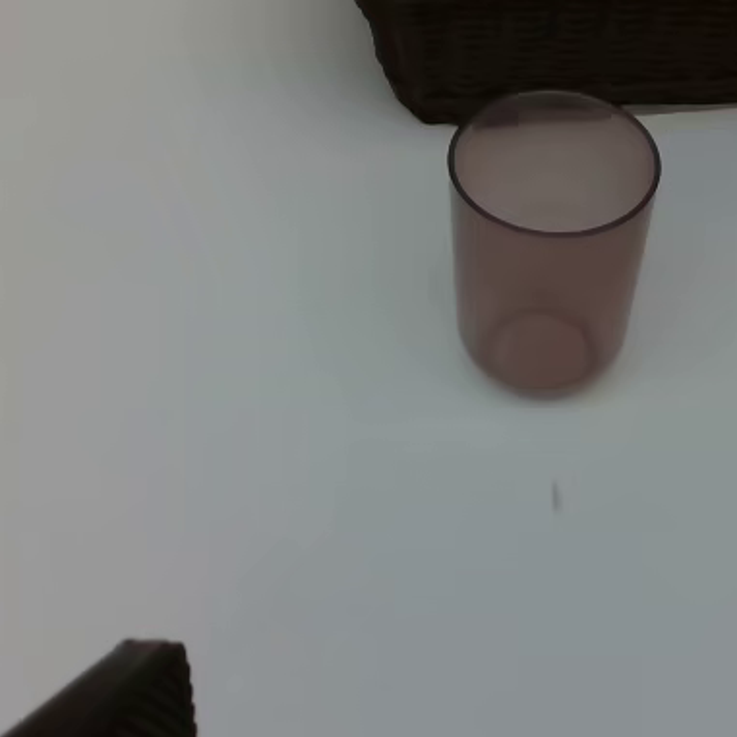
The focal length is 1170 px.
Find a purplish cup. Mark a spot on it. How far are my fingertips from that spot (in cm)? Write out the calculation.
Where the fingertips would meet: at (560, 671), depth ≈ 12.4 cm
Purplish cup: at (552, 240), depth ≈ 35.2 cm
Ahead = object depth - fingertip depth = 35.2 - 12.4 = 22.8 cm
Right of the fingertips ≈ 0.4 cm
Down from the fingertips ≈ -7.4 cm
Total distance = sqrt(ahead^2 + right^2 + down^2) = sqrt(22.8^2 + 0.4^2 + (-7.4)^2) = 24.0 cm
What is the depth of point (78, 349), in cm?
43.9
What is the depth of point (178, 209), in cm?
48.5
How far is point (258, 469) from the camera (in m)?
0.41
